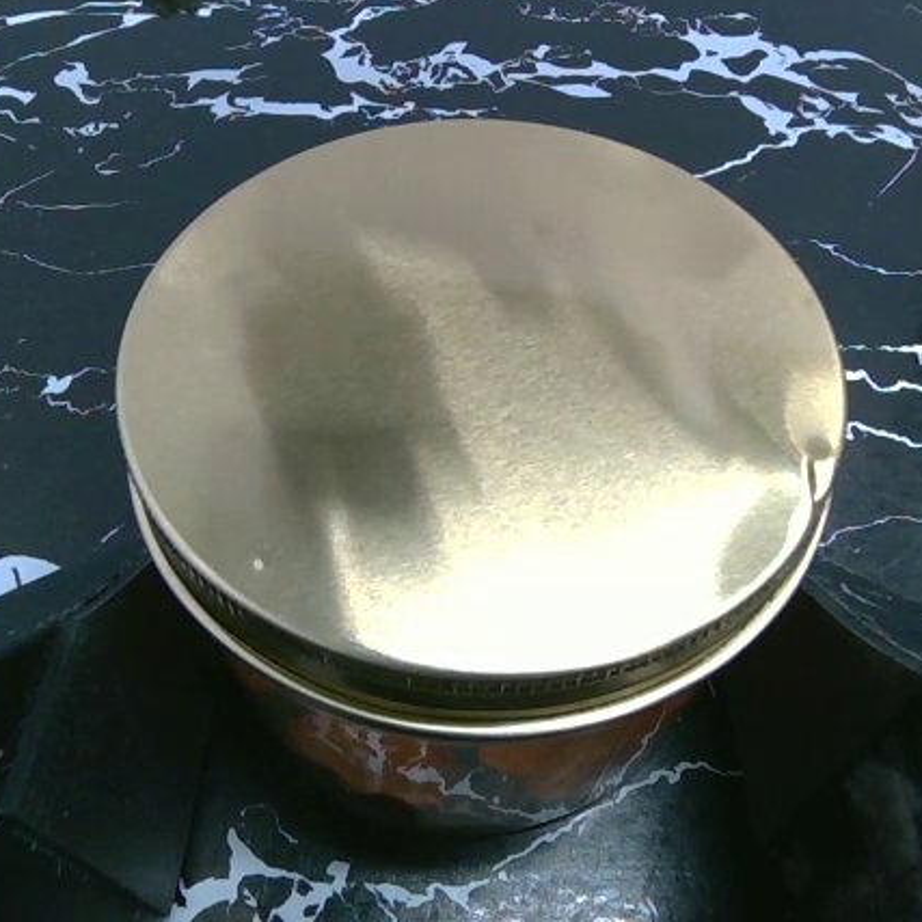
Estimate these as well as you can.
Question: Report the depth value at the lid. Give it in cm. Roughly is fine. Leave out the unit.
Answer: 9

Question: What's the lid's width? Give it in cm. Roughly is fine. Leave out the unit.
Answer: 8

